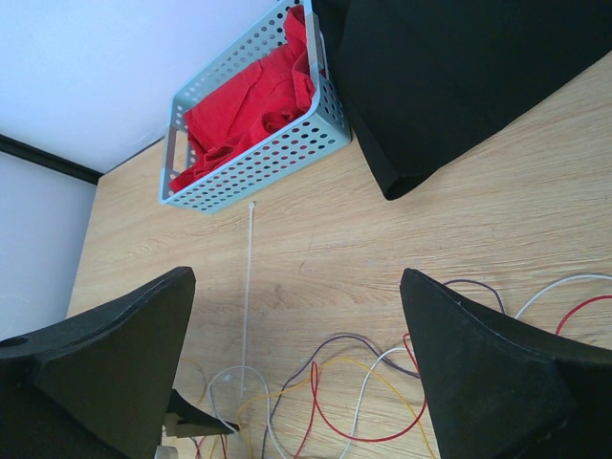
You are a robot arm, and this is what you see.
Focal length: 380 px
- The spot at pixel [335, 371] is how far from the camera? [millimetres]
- 370 millimetres
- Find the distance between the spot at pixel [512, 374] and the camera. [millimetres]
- 70 millimetres
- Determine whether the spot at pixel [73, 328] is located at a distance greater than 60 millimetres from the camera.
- Yes
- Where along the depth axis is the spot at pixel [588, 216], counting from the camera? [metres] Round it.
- 0.27 metres
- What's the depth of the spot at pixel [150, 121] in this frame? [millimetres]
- 783 millimetres
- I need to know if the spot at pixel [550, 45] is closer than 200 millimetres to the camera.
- No
